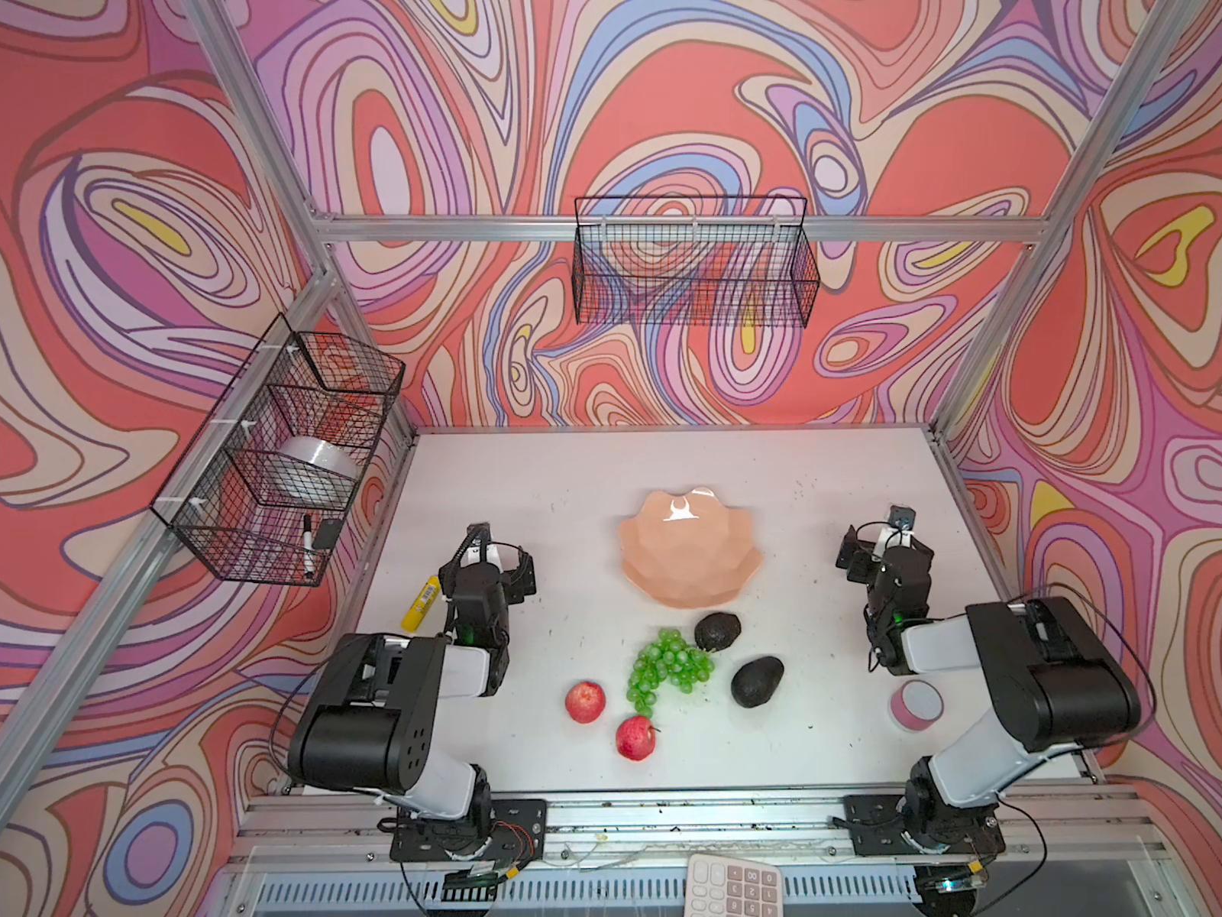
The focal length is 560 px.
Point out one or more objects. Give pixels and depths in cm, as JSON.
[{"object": "silver tape roll in basket", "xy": [302, 461], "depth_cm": 70.1}]
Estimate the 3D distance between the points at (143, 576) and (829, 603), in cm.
93.0
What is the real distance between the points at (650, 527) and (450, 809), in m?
0.55
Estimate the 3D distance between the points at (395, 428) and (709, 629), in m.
0.81
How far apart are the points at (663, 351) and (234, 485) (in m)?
0.75
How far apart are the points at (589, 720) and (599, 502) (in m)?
0.42
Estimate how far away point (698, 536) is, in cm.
104.0
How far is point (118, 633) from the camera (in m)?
0.55
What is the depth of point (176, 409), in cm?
67.3
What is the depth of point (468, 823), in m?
0.64
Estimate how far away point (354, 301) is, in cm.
101.6
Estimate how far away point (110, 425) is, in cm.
58.0
